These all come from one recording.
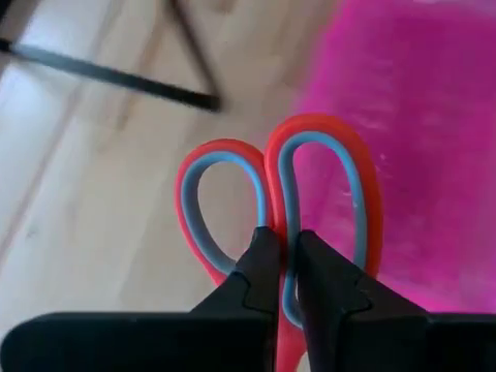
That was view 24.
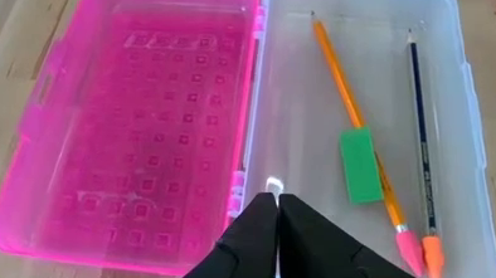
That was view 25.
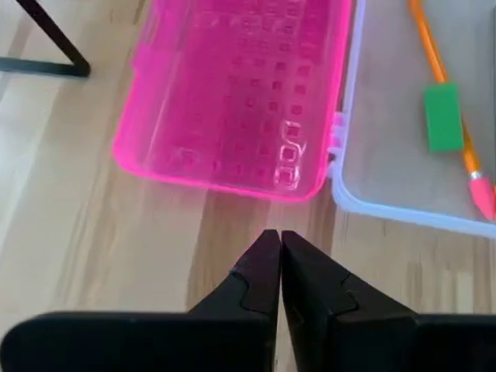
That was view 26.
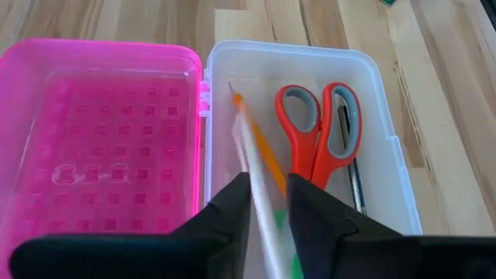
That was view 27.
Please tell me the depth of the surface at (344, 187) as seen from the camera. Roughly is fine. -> 20 cm
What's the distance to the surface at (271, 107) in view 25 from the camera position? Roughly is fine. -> 29 cm
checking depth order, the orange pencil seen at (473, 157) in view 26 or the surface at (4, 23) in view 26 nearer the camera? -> the orange pencil seen at (473, 157) in view 26
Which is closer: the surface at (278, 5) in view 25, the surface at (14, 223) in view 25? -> the surface at (14, 223) in view 25
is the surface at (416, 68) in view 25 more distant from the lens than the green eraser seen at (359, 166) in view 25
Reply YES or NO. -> YES
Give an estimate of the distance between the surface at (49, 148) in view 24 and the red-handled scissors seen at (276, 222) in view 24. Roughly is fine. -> 22 cm
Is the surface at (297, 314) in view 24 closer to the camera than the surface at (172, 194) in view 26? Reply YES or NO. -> YES
